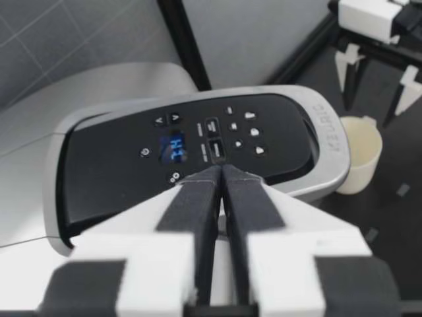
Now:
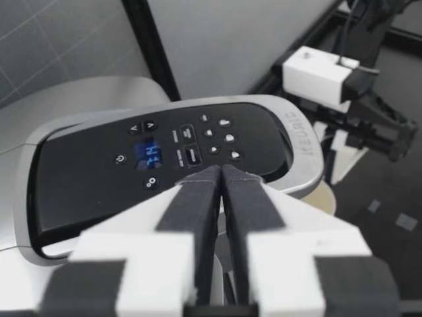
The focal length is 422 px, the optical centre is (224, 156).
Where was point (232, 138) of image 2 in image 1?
[257, 132]
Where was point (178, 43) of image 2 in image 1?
[206, 22]
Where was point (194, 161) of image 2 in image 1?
[218, 156]
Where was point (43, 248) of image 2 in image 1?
[71, 239]
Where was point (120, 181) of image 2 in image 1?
[145, 175]
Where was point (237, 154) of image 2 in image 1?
[262, 150]
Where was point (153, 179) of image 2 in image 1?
[177, 175]
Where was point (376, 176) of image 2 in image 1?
[407, 160]
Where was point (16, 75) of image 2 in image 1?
[45, 60]
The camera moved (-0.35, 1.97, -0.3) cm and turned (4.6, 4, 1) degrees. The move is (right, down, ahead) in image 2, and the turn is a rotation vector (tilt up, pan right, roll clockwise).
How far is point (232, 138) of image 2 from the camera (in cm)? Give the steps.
Same point in image 1: (257, 132)
Lens distortion: small
With the camera's turn undone = (257, 132) rotated by (-4.6, -4, -1) degrees = (227, 166)
Disparity in y = 166 - 138 = 28 px
Pixels from centre = 166 - 156 = 10 px
Depth = (focal length * move down - pixels from centre * move ahead) / disparity = (422 * 1.97 - 10 * (-0.3)) / 28 = (831.34 - (-3)) / 28 = 834.34 / 28 = 29.8 cm
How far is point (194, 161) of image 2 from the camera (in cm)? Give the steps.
Same point in image 1: (218, 156)
Lens distortion: small
With the camera's turn undone = (218, 156) rotated by (-4.6, -4, -1) degrees = (189, 190)
Disparity in y = 190 - 161 = 29 px
Pixels from centre = 190 - 156 = 34 px
Depth = (focal length * move down - pixels from centre * move ahead) / disparity = (422 * 1.97 - 34 * (-0.3)) / 29 = (831.34 - (-10.2)) / 29 = 841.54 / 29 = 29.0 cm
